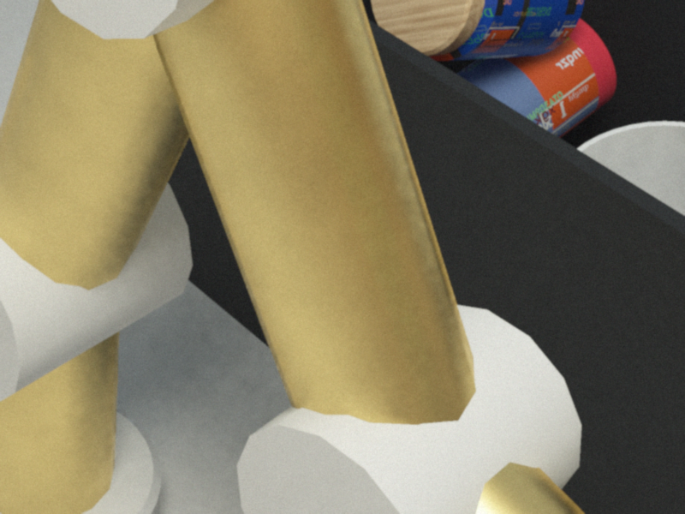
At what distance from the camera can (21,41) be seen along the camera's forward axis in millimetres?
964

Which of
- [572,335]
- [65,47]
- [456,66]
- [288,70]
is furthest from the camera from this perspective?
[456,66]

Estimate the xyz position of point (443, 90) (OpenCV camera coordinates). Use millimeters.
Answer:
(44, -72, 577)

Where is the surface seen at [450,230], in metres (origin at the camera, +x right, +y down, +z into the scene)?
(0.049, -0.012, 0.608)

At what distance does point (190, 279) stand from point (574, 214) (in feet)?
0.99

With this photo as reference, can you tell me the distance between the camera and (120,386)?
0.72 metres

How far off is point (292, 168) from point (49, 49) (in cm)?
9.4

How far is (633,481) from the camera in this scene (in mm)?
585

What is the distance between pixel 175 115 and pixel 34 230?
0.08 meters

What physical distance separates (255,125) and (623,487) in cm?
29.2

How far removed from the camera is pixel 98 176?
448 millimetres

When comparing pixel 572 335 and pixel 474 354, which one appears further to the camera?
pixel 572 335

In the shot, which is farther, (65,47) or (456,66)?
(456,66)

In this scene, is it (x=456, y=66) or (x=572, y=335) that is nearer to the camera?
(x=572, y=335)

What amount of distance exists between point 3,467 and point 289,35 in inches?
11.29

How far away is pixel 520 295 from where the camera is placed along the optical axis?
59.1cm

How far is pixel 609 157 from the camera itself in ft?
2.08

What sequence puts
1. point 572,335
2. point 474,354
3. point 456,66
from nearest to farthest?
point 474,354
point 572,335
point 456,66

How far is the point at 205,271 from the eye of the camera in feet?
2.53

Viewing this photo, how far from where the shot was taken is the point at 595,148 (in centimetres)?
62.8

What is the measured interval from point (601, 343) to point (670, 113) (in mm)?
280

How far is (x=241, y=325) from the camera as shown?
765 millimetres

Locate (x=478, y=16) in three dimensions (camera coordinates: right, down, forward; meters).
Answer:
(0.067, -0.119, 0.664)
